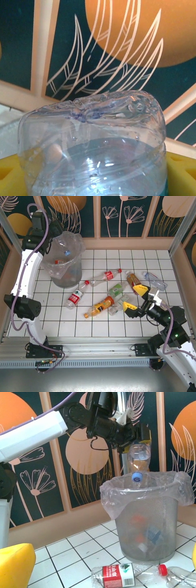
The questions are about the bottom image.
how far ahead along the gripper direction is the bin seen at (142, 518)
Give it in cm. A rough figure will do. Close to 33 cm.
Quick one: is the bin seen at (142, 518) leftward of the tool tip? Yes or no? no
